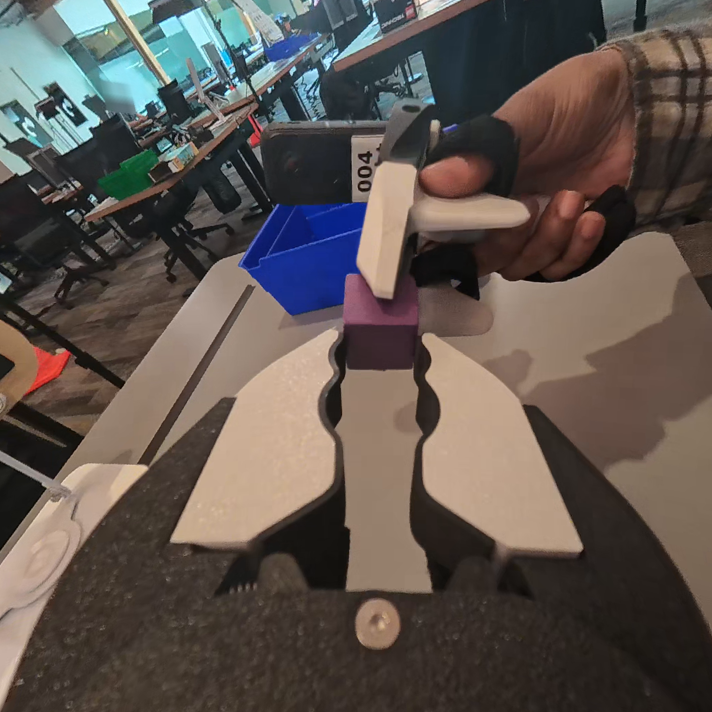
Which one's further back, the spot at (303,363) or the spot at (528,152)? spot at (528,152)
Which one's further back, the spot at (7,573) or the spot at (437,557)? spot at (7,573)
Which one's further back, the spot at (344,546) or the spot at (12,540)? spot at (12,540)
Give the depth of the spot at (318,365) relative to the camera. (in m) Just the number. 0.107
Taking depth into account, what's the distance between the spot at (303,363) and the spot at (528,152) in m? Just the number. 0.145
